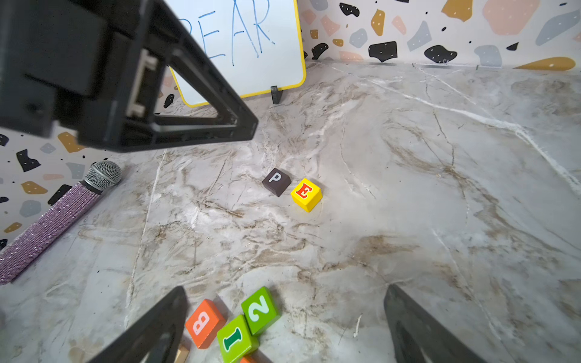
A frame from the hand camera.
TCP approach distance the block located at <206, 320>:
6.4 cm
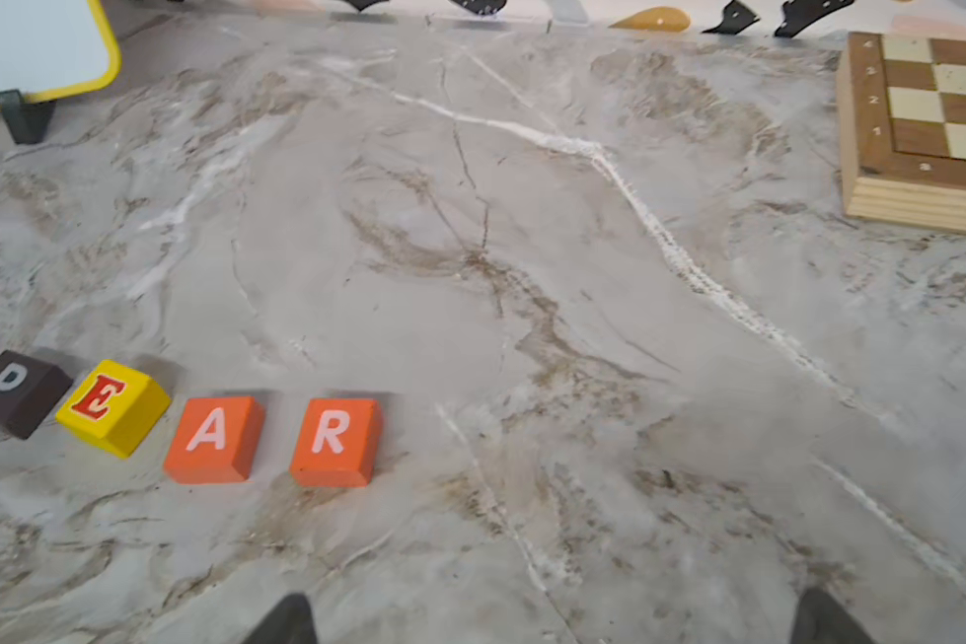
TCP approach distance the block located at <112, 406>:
15.8 cm
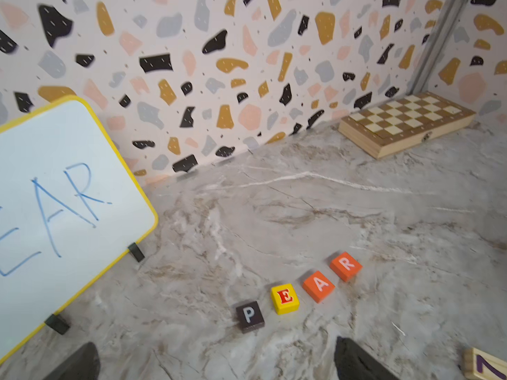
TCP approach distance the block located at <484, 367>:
9.6 cm
